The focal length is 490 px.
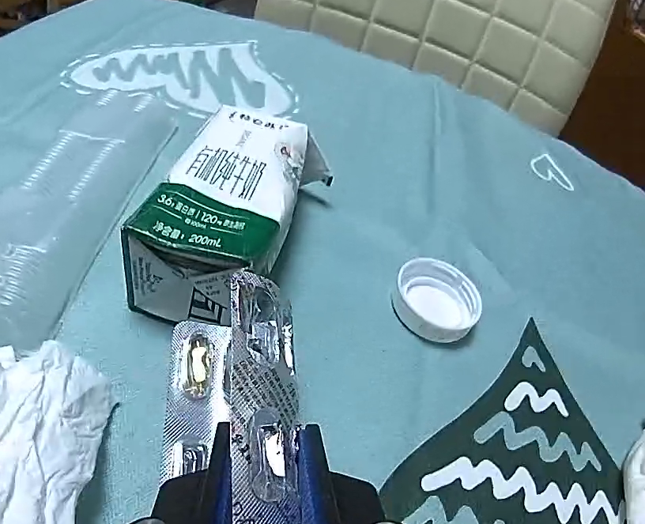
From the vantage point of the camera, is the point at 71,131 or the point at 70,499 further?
the point at 71,131

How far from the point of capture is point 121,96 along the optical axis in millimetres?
242

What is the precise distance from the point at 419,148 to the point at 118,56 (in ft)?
0.750

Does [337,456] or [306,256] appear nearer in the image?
[337,456]

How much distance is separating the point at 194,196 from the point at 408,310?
3.72 inches

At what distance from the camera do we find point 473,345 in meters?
0.204

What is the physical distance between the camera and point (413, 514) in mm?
143

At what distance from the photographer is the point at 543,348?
0.706ft

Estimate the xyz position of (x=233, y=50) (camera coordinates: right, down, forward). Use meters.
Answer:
(-0.068, -0.175, 0.369)

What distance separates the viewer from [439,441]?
0.544 feet

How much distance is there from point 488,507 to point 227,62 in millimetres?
337

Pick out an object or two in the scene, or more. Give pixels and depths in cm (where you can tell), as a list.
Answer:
- silver pill blister pack [264, 373]: 11.8 cm
- white bottle cap [438, 298]: 20.8 cm
- flattened clear plastic bottle [47, 231]

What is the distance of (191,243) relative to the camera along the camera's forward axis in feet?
0.487

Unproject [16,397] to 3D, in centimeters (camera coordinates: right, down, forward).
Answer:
(-8.2, 3.5, 11.0)

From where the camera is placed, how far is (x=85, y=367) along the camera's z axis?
0.129 metres

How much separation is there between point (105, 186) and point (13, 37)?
27.6 cm

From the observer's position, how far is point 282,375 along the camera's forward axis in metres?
0.119

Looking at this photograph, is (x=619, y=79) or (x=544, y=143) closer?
(x=544, y=143)
